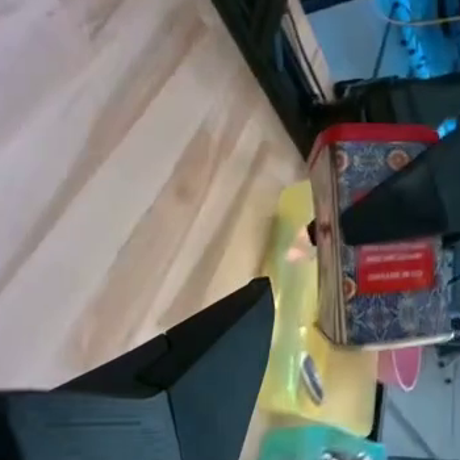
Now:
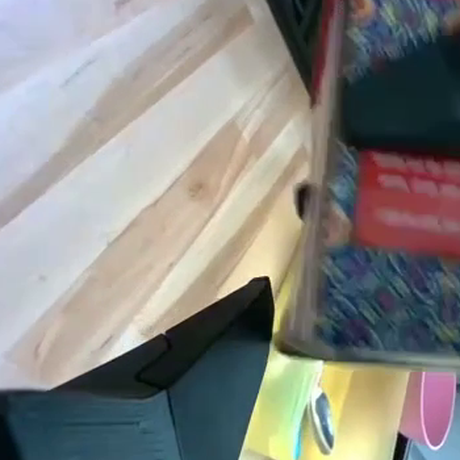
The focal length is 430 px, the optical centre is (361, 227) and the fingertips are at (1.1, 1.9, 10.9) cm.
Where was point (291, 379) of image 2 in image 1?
[286, 348]
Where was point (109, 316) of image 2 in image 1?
[128, 314]
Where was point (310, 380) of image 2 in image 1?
[299, 344]
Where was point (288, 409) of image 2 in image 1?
[286, 372]
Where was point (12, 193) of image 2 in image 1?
[38, 219]
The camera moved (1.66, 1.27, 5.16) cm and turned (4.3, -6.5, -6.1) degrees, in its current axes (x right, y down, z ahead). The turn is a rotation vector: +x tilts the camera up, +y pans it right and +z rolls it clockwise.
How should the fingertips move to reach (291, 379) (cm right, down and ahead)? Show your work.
Same point in image 1: (286, 348)
Lens distortion: small
Without the rotation = (286, 348) rotated by (-4.3, 6.5, 6.1) degrees = (320, 375)
Shift in x = 320 − 291 = 29 px
Pixels from centre = 320 − 361 = -41 px
Depth = (focal length × move right − pixels from centre × move ahead) / shift = (430 × 1.66 − (-41) × 5.16) / 29 = (713.8 − (-211.56)) / 29 = 925.36 / 29 = 31.9 cm
Right of the camera = (x − centre x) × depth / focal length = (291 − 361) × 31.9 / 430 = -5.2 cm
Down from the camera = (y − centre y) × depth / focal length = (379 − 227) × 31.9 / 430 = 11.3 cm
From the fingertips = (right, down, depth) − fingertips = (-5.2, 11.3, 31.9) − (1.1, 1.9, 10.9) = (-6.3, 9.4, 21.0) cm
Between the fingers? no
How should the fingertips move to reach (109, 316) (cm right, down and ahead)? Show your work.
Same point in image 1: (128, 314)
Lens distortion: small
Without the rotation = (128, 314) rotated by (-4.3, 6.5, 6.1) degrees = (176, 321)
Shift in x = 176 − 109 = 67 px
Pixels from centre = 176 − 361 = -185 px
Depth = (focal length × move right − pixels from centre × move ahead) / shift = (430 × 1.66 − (-185) × 5.16) / 67 = (713.8 − (-954.6)) / 67 = 1668.4 / 67 = 24.9 cm
Right of the camera = (x − centre x) × depth / focal length = (109 − 361) × 24.9 / 430 = -14.6 cm
Down from the camera = (y − centre y) × depth / focal length = (316 − 227) × 24.9 / 430 = 5.2 cm
From the fingertips = (right, down, depth) − fingertips = (-14.6, 5.2, 24.9) − (1.1, 1.9, 10.9) = (-15.7, 3.3, 14.0) cm
Between the fingers? no
